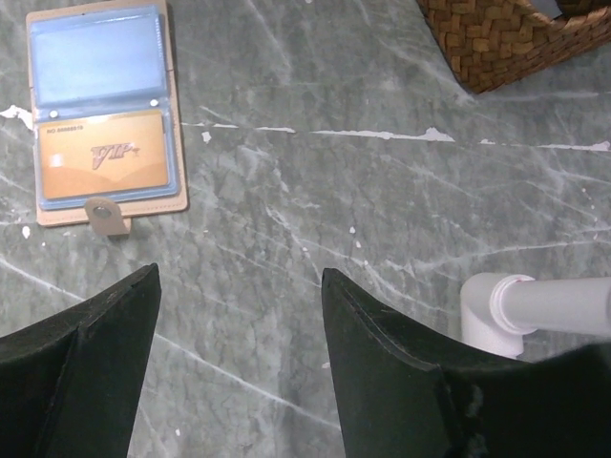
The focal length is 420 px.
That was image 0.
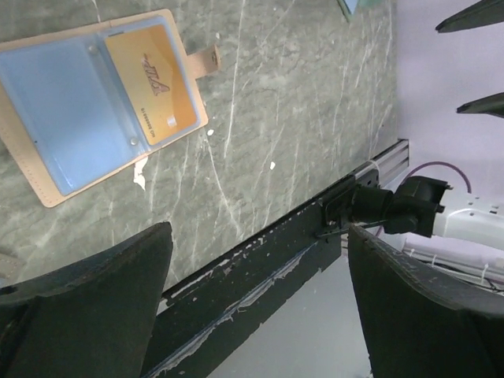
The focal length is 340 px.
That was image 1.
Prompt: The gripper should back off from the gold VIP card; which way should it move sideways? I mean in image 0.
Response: Right

